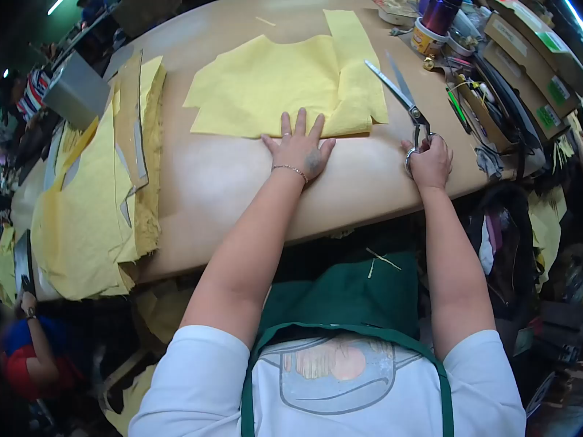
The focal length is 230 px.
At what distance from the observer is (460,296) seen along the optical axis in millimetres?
217

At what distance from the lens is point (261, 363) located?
0.181m

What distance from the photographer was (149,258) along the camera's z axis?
36.0 cm

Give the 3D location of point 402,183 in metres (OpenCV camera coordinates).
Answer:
(0.197, -0.063, 0.361)

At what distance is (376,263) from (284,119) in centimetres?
34.0

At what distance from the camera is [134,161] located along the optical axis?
326 millimetres

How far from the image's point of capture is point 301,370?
0.600ft

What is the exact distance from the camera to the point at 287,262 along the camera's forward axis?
0.821 m

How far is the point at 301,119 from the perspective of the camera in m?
0.380

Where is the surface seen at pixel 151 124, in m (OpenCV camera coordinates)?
(-0.304, -0.202, 0.383)

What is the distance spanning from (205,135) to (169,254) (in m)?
0.239

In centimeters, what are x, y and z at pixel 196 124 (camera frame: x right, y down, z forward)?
(-19.7, -19.5, 40.5)

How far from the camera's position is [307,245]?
81.3 cm

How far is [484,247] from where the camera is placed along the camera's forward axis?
36.7cm

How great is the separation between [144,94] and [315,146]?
0.378m

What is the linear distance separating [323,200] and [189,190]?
0.806ft
